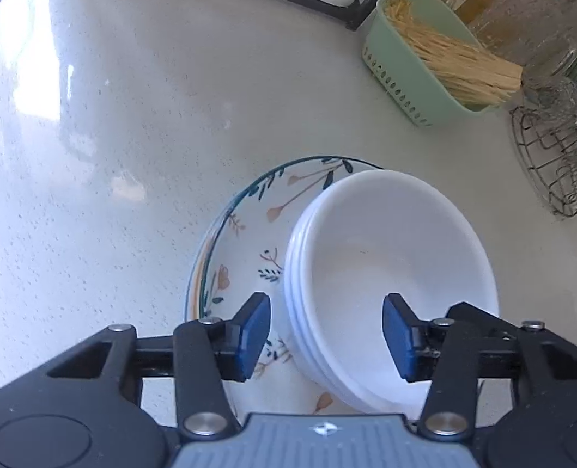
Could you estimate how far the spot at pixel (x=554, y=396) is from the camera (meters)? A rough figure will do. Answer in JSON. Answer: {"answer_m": 0.06}
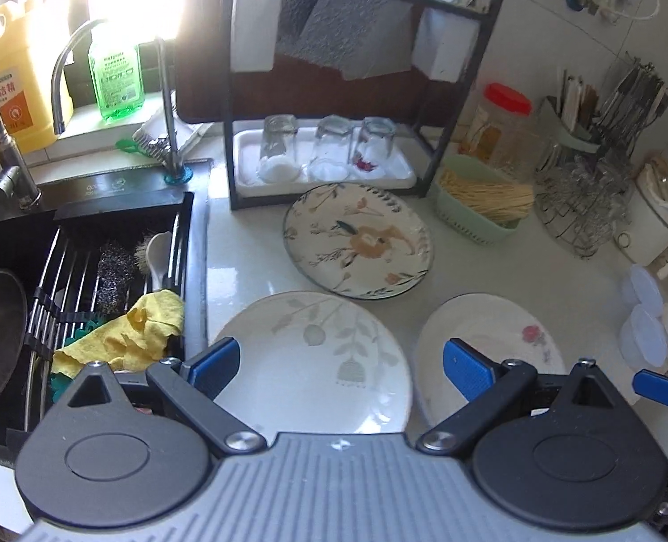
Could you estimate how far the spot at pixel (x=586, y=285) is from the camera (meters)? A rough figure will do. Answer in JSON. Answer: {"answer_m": 0.46}
